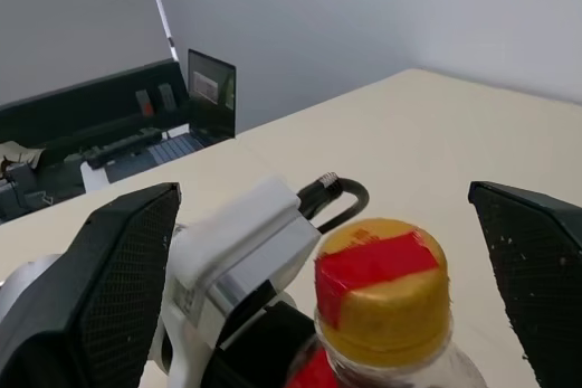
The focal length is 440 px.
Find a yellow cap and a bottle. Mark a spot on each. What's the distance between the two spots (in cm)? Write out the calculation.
Yellow cap: pixel (382, 272), depth ≈ 8.9 cm
Bottle: pixel (382, 361), depth ≈ 9.0 cm
Gap across the image ≈ 1.8 cm
Depth gap = 9.0 − 8.9 = 0.1 cm
Total distance = √(gap across the image² + depth gap²) = √(1.8² + 0.1²) = 1.8 cm
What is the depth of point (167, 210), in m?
0.091
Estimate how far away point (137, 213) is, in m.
0.076
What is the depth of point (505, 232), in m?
0.087
